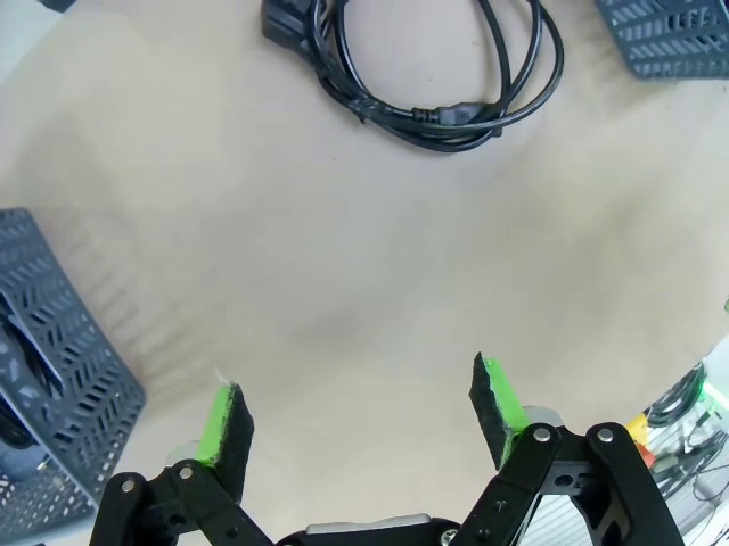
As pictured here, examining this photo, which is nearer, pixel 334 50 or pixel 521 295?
pixel 334 50

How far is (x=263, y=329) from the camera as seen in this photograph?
29.1 centimetres

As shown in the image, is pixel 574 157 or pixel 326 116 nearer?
pixel 326 116

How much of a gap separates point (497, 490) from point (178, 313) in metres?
0.264

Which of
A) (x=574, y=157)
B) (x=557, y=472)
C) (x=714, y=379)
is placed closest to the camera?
(x=557, y=472)

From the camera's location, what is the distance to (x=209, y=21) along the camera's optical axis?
225 millimetres

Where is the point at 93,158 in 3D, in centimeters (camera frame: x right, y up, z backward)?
(-19.6, 8.7, -24.2)

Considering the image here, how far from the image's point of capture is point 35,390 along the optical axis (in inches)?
7.18

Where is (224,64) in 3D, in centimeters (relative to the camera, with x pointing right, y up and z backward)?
(-9.3, 14.2, -23.6)

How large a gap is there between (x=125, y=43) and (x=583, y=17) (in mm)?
340

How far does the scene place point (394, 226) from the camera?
0.913 ft

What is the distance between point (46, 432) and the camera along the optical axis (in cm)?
17.4

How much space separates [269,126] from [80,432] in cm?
23.4

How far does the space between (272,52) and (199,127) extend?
6.9cm

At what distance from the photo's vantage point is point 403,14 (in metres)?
0.236

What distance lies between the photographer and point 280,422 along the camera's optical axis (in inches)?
12.43

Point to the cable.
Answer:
(461, 114)

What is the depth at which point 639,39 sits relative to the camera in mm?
220
